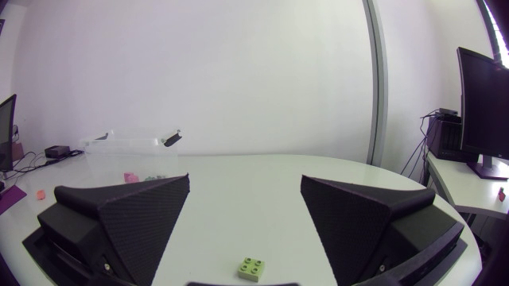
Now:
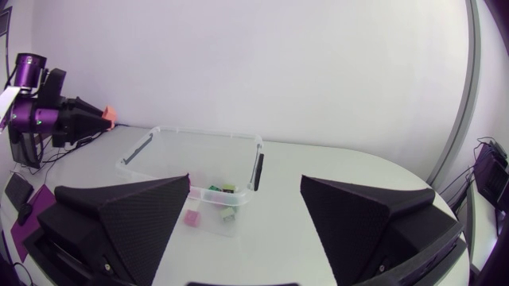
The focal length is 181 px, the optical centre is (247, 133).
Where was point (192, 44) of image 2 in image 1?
[142, 79]
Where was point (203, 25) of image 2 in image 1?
[151, 63]
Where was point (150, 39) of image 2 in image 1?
[113, 75]
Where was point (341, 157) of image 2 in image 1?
[268, 158]
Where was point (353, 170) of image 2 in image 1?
[279, 164]
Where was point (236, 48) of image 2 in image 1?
[173, 80]
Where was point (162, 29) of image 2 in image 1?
[122, 68]
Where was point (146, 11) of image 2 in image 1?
[112, 52]
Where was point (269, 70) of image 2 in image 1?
[198, 94]
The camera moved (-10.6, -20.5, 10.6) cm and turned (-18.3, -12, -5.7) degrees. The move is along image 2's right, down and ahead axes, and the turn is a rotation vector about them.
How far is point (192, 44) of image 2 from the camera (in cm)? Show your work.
In image 1: (142, 79)
Lens distortion: too large to triangulate
Estimated depth ~ 58.5 cm
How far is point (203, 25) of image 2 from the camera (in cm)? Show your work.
In image 1: (151, 63)
Lens distortion: too large to triangulate
Estimated depth ~ 54.2 cm
